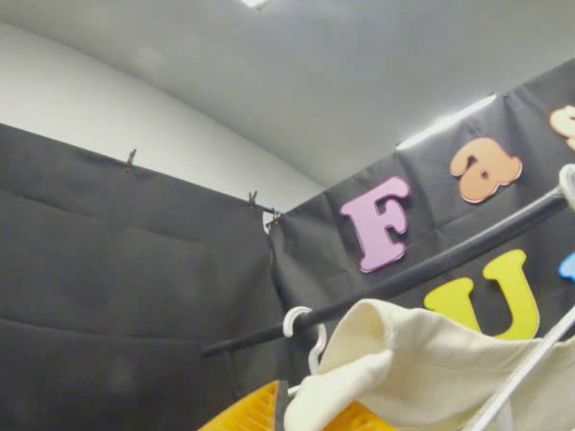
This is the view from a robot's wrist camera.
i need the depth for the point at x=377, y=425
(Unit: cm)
8.1cm
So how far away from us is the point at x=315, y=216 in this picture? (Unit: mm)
1307mm
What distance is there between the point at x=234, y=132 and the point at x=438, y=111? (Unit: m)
1.724m
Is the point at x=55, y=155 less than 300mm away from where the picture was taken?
No
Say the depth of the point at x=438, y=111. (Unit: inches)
89.7in
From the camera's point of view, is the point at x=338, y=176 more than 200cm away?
Yes
